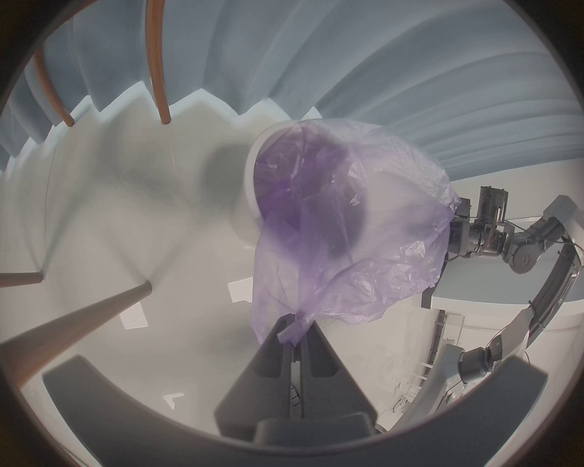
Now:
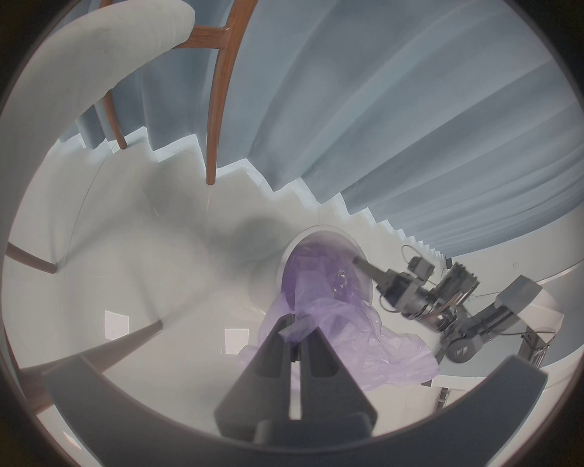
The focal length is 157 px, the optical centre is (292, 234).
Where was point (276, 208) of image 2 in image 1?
[245, 133]
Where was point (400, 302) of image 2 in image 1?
moved
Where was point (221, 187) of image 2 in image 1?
[180, 123]
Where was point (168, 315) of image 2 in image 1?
[154, 273]
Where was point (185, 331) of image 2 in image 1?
[177, 285]
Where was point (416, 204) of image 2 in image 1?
[401, 117]
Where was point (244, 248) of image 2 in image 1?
[218, 181]
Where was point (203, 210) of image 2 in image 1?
[165, 153]
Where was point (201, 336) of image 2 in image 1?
[194, 285]
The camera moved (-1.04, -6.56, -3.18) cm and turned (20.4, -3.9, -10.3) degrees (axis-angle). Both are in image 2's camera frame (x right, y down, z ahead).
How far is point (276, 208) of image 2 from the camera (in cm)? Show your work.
Match in image 1: (245, 133)
Lens distortion: too large to triangulate
Estimated depth ≈ 52.5 cm
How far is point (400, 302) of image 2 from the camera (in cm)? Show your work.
Match in image 1: it moved, so can't triangulate
Estimated depth ≈ 20.7 cm
